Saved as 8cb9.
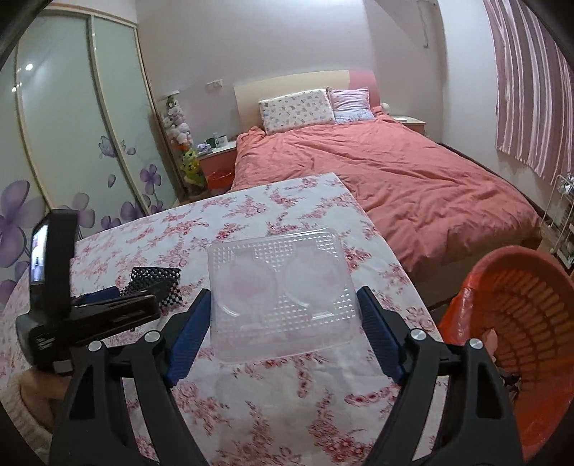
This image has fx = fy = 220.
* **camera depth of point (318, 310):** 11.7 cm
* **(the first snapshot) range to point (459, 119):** 182.4 cm
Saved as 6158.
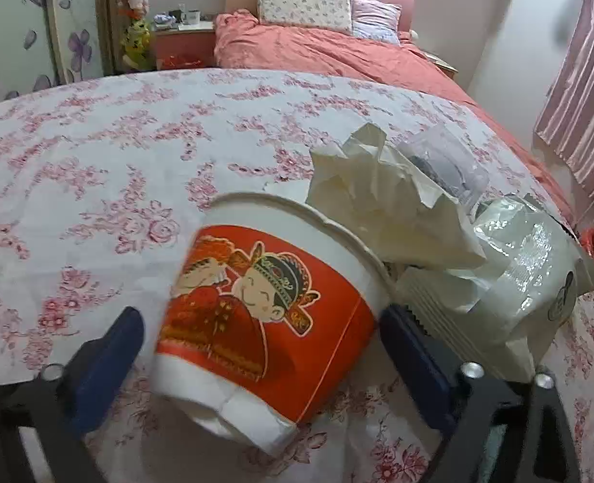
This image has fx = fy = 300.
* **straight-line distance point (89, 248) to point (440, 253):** 17.4 cm
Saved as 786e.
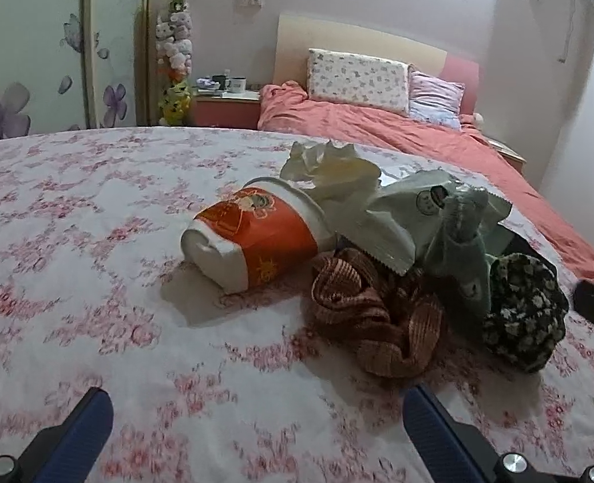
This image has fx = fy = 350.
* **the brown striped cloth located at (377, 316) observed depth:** 18.5 cm
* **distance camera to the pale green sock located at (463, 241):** 18.1 cm
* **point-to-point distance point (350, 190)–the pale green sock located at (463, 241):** 9.3 cm
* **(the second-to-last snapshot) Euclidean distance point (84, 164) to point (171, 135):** 7.3 cm
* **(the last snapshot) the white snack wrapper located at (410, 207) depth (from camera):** 22.0 cm
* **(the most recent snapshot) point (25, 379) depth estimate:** 13.7 cm
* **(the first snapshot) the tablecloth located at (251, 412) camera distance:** 12.1 cm
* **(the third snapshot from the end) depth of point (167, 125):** 174.2 cm
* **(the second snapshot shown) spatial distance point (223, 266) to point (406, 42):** 248.0 cm
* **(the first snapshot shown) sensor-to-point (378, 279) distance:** 19.9 cm
